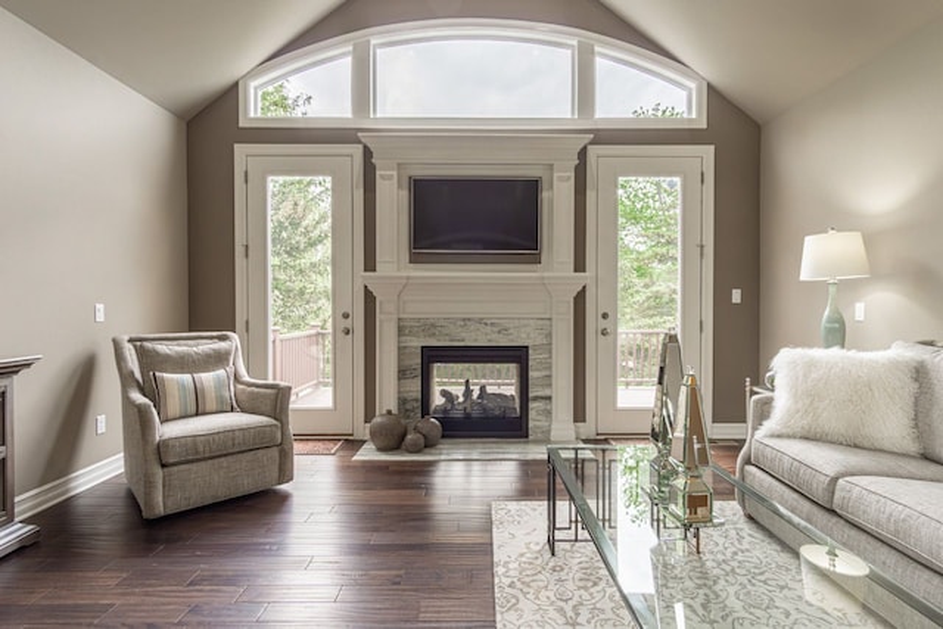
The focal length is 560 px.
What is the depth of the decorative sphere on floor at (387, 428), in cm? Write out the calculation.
Edges: (387, 409), (387, 451)
True span ~ 32.4 cm
Span in pixels = 451 - 409 = 42 px
Distance = focal length * true span / span in pixels = 560 * 32.4 / 42 = 432.0 cm
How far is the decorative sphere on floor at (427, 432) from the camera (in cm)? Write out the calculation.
Edges: (422, 417), (438, 444)
True span ~ 24.5 cm
Span in pixels = sqrt((438 - 422)**2 + (444 - 417)**2) = 31 px
Distance = focal length * true span / span in pixels = 560 * 24.5 / 31 = 442.6 cm
